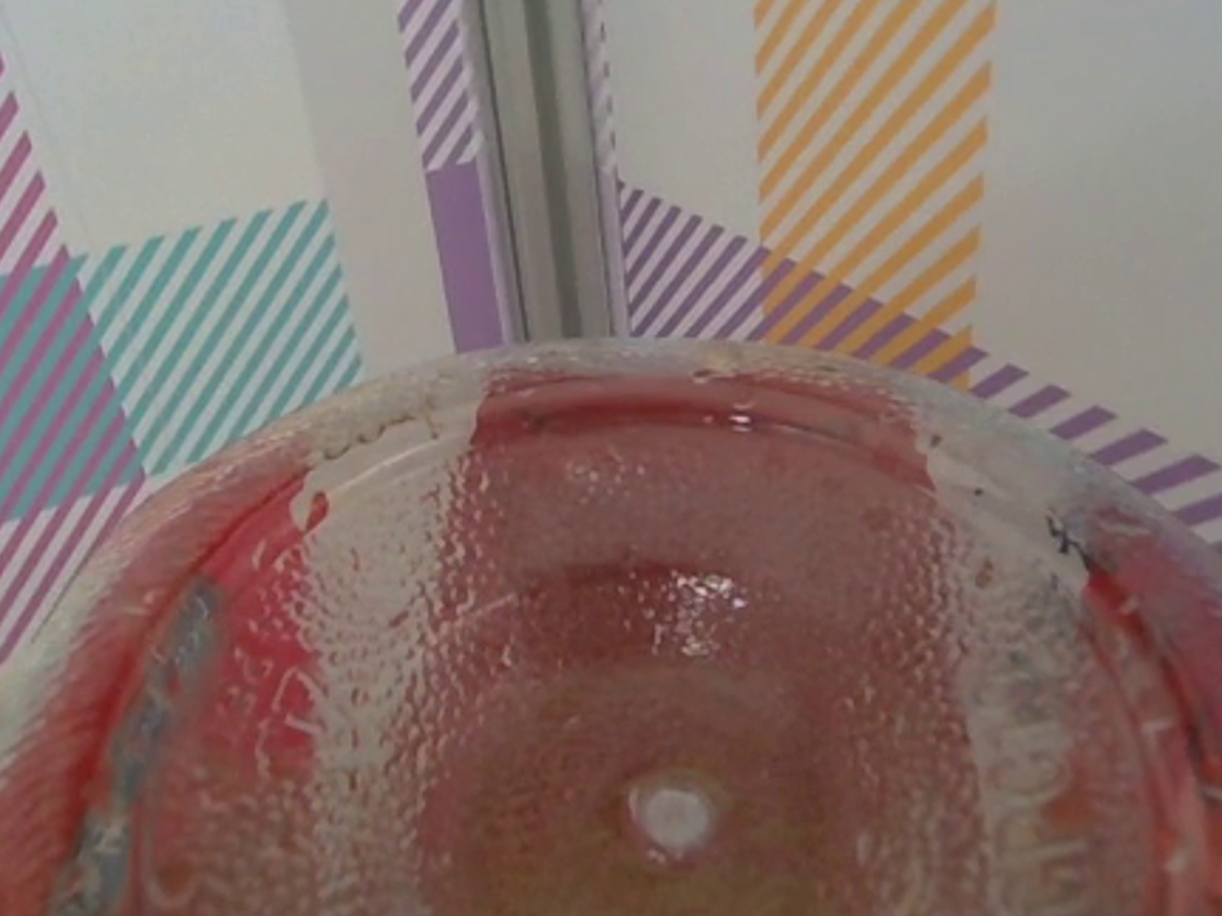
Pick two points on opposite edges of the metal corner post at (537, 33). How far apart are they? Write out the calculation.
Physical size ≈ 4.6 cm
Edge pixels: (469, 40), (599, 28)
Size in pixels = √((599 - 469)² + (40 - 28)²) = 131 px
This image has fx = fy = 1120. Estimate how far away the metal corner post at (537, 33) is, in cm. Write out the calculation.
Distance from the camera = focal length × physical size / size in pixels = 1120 × 4.6 / 131 = 39.3 cm
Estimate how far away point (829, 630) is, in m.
0.08
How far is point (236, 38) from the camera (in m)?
0.37
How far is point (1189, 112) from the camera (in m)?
0.20
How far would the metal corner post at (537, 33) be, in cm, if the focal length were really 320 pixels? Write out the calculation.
Distance from the camera = focal length × physical size / size in pixels = 320 × 4.6 / 131 = 11.2 cm
